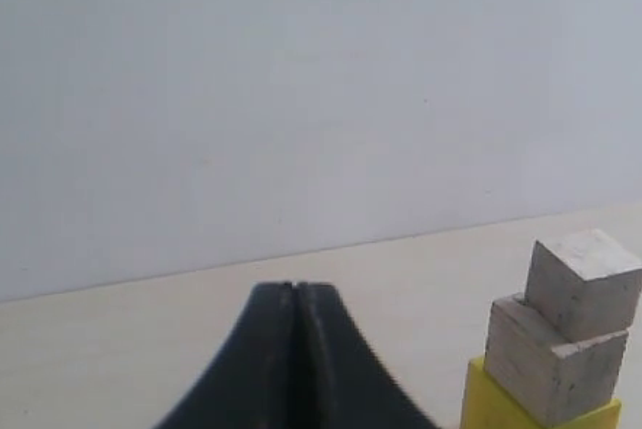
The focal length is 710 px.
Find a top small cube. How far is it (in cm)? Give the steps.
Position in the image: (584, 282)
Endpoints: (574, 341), (594, 231)
Size in the image = √((594 - 574)² + (341 - 231)²) = 112 px
Physical size ≈ 6.1 cm
Distance from the camera = focal length × physical size / size in the image = 710 × 6.1 / 112 = 38.7 cm
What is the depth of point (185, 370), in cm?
61.1
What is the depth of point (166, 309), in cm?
68.2
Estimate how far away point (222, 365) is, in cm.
8.8
